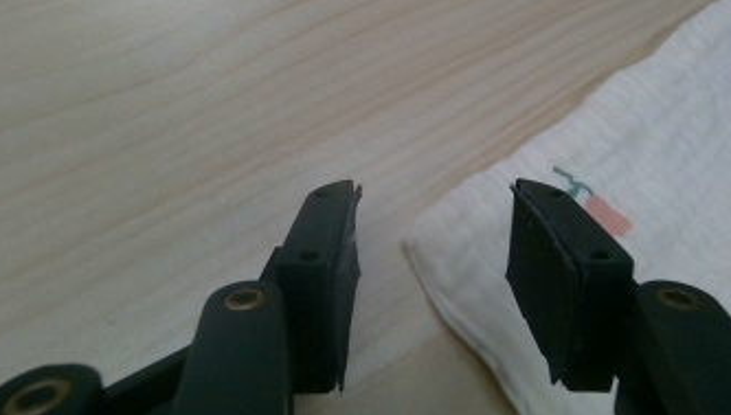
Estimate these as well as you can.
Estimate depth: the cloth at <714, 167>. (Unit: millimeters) 162 millimetres.
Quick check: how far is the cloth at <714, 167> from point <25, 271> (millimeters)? 208 millimetres.
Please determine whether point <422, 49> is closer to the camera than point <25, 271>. No.
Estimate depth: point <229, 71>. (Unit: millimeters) 142 millimetres.
